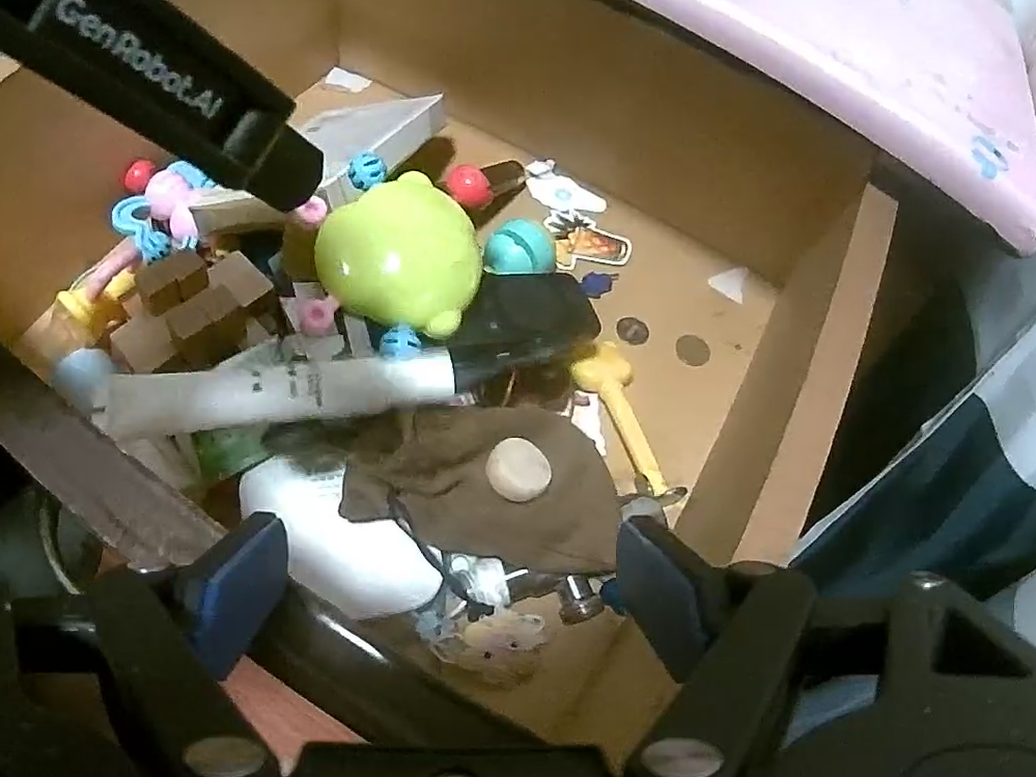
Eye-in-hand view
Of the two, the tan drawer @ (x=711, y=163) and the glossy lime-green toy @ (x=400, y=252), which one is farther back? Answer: tan drawer
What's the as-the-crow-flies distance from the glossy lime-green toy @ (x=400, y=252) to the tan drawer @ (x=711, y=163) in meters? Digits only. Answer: 0.216
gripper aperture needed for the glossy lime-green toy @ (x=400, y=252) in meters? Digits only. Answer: 0.066
